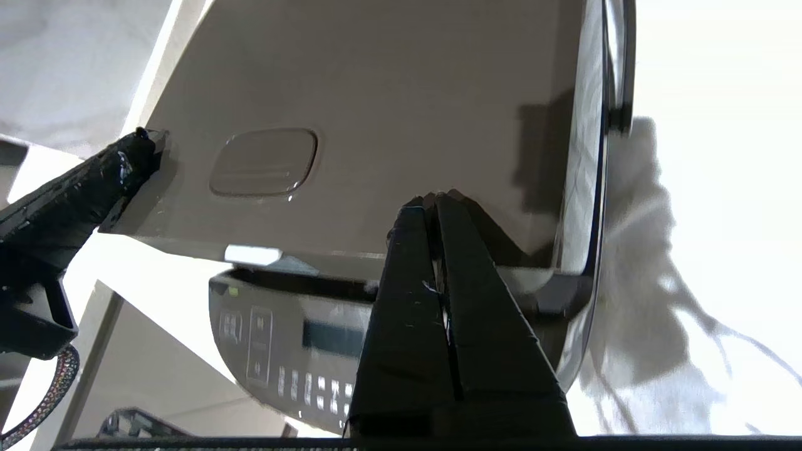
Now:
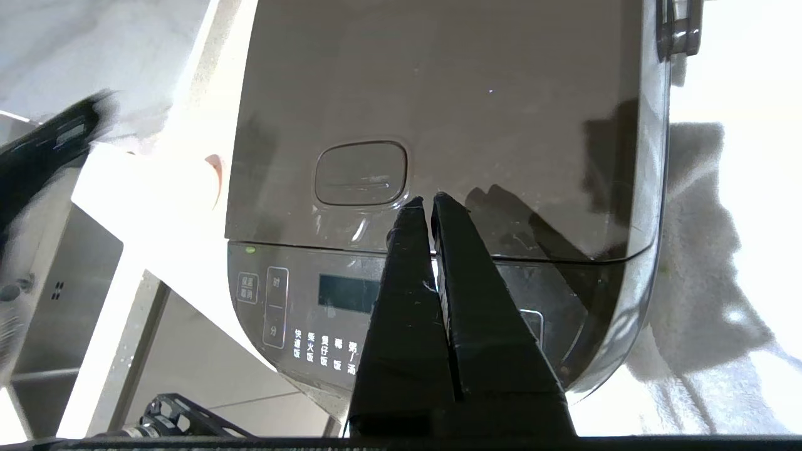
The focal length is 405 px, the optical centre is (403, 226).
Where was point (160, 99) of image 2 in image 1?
[116, 104]
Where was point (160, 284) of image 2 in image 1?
[113, 295]
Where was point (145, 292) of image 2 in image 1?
[97, 303]
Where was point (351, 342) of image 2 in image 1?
[333, 381]
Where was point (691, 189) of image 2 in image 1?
[625, 232]
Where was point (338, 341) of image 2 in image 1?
[321, 379]
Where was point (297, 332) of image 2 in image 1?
[281, 369]
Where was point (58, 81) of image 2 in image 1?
[1, 83]
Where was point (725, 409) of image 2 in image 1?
[646, 420]
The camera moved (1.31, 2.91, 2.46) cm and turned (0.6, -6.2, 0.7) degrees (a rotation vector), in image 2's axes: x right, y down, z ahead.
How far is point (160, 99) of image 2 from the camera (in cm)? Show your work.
Match in image 1: (116, 104)
Lens distortion: small
Without the rotation = (116, 104) rotated by (-0.6, 6.2, -0.7) degrees = (177, 120)
Parallax in y = 120 - 99 = 21 px
Pixels from centre = 120 - 226 = -106 px
Depth = (focal length · move down - pixels from centre · move ahead) / parallax = (405 · 2.91 - (-106) · 2.46) / 21 = (1178.55 - (-260.76)) / 21 = 1439.31 / 21 = 68.5 cm
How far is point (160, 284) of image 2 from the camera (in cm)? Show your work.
Match in image 1: (113, 295)
Lens distortion: small
Without the rotation = (113, 295) rotated by (-0.6, 6.2, -0.7) degrees = (175, 298)
Parallax in x = 175 - 160 = 15 px
Pixels from centre = 175 - 403 = -228 px
Depth = (focal length · move right - pixels from centre · move ahead) / parallax = (405 · 1.31 - (-228) · 2.46) / 15 = (530.55 - (-560.88)) / 15 = 1091.43 / 15 = 72.8 cm
